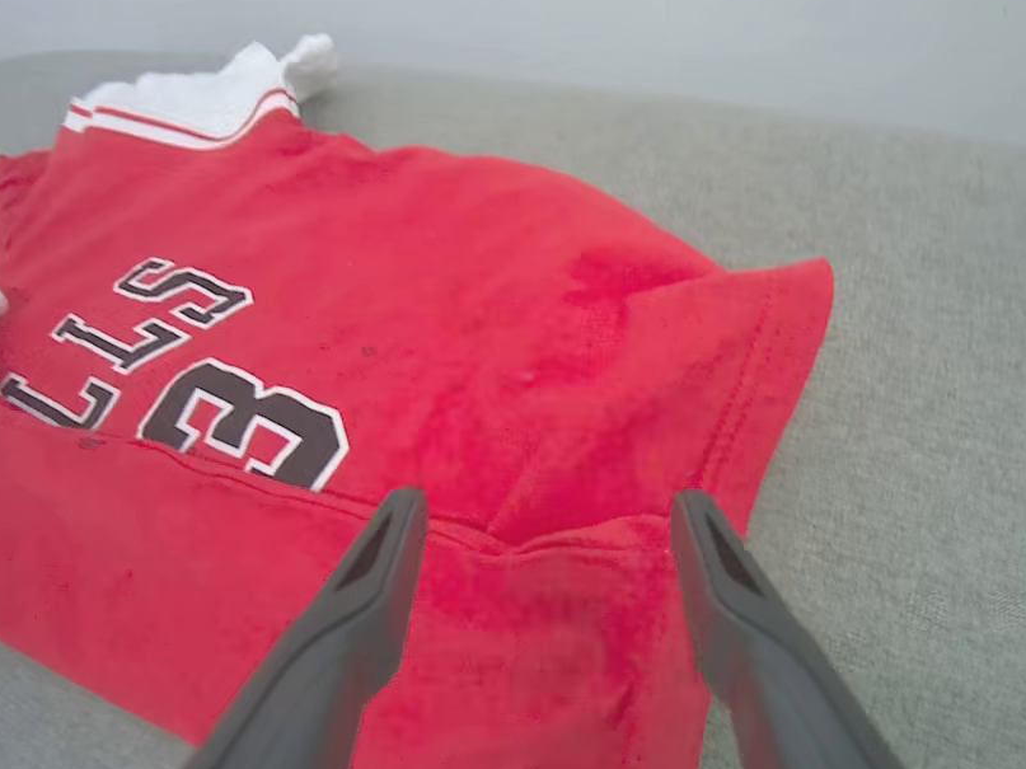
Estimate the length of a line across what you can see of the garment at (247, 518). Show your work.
Real size ≈ 22.6 cm
Edge pixels: (166, 727), (390, 151)
Size in pixels = √((390 - 166)² + (727 - 151)²) = 618 px
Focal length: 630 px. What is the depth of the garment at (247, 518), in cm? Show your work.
Depth = focal length · real size / size in pixels = 630 · 22.6 / 618 = 23.0 cm
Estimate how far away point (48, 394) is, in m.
0.245
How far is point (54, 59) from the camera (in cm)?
46.3
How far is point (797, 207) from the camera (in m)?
0.251
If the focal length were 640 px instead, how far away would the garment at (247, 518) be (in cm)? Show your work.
Depth = focal length · real size / size in pixels = 640 · 22.6 / 618 = 23.4 cm
